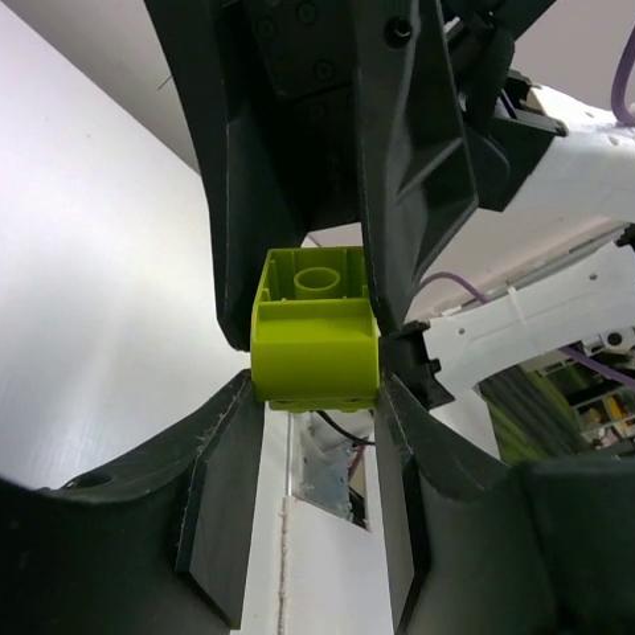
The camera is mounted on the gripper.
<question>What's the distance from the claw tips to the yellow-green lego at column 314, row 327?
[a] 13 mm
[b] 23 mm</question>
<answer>b</answer>
